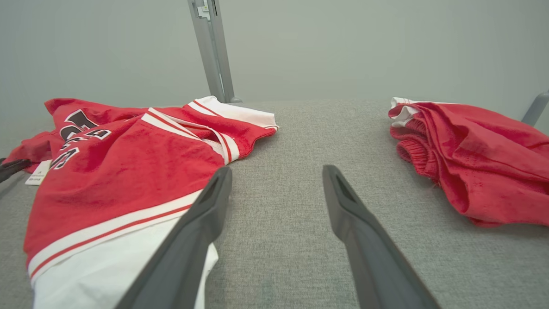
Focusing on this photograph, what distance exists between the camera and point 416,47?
1.918ft

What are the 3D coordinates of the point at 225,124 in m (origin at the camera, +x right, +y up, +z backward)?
(-0.055, 0.034, -0.256)

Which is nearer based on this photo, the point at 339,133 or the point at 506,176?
the point at 506,176

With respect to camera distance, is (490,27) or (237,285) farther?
(490,27)

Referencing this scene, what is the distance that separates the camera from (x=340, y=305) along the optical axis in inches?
5.64

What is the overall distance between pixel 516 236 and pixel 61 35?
36.81 inches

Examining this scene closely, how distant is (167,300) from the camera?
0.184 ft

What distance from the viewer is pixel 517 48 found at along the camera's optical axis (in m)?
0.578

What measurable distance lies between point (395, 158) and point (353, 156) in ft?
0.146

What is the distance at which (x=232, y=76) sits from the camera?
643mm

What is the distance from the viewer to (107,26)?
553 millimetres

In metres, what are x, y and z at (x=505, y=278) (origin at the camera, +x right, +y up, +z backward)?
(0.160, -0.086, -0.152)

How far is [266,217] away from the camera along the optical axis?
0.192m

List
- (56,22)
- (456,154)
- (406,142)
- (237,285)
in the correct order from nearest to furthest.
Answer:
(237,285), (456,154), (406,142), (56,22)

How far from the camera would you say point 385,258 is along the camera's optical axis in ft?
0.216

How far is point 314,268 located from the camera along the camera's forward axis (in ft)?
0.526

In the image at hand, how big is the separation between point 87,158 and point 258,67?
51.3 cm

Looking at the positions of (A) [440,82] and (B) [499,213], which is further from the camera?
(A) [440,82]

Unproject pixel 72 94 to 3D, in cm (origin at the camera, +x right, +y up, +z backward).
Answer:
(-62.6, 18.6, -66.8)

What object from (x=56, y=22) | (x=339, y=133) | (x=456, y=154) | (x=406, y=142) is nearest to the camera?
(x=456, y=154)

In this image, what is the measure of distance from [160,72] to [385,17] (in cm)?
60.6

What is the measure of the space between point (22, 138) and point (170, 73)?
1.270 feet

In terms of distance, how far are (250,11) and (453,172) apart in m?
0.547
